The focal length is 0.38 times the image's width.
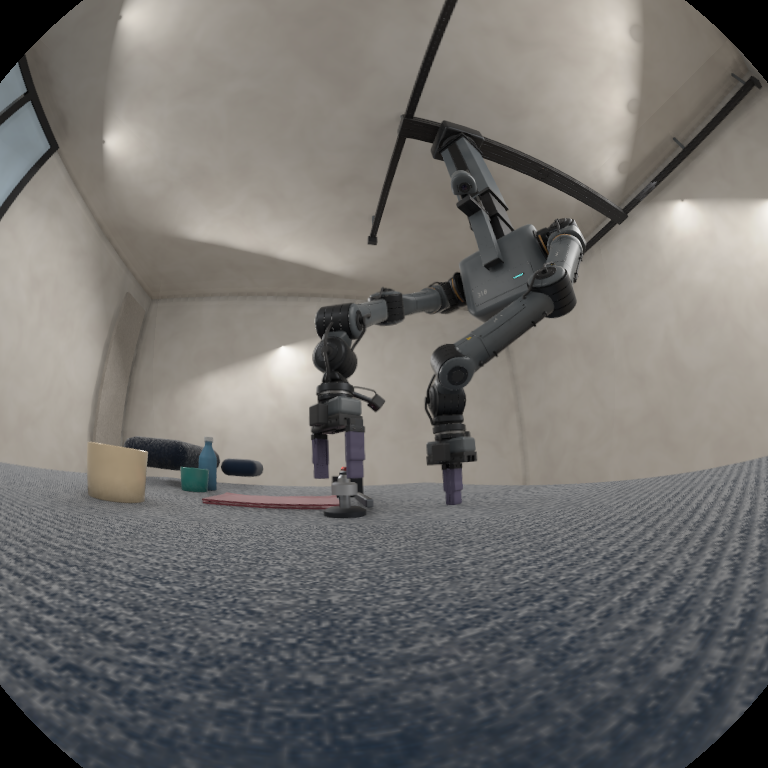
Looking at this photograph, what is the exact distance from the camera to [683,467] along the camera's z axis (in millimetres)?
1174

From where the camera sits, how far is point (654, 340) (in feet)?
4.842

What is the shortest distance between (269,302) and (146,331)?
4.925 feet

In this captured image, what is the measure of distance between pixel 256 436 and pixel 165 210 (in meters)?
2.119

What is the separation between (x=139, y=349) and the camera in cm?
241.5

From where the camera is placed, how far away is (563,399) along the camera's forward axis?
97.22 inches

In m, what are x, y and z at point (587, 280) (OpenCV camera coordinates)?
(1.838, -0.935, 2.100)

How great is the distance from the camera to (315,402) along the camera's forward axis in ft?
8.876

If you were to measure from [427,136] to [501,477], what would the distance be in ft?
10.069

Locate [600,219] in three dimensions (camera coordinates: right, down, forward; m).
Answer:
(1.872, -1.423, 1.774)

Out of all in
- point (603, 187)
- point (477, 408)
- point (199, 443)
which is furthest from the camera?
point (477, 408)

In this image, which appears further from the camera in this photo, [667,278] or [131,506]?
[667,278]

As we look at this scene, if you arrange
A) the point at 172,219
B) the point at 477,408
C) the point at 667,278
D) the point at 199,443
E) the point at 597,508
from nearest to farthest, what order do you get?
the point at 597,508
the point at 667,278
the point at 172,219
the point at 199,443
the point at 477,408

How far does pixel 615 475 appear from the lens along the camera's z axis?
1.776 meters

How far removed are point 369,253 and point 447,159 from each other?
1.384 meters

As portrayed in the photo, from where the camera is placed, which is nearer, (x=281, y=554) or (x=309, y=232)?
(x=281, y=554)

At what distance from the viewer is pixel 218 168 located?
1.359 metres

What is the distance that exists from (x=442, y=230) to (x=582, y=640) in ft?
8.255

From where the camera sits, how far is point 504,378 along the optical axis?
10.657 feet

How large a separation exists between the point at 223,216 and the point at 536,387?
3359mm

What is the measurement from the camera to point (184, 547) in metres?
0.198

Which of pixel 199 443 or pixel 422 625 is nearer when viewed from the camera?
pixel 422 625

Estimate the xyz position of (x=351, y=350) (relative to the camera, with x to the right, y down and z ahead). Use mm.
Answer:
(-60, -62, 543)
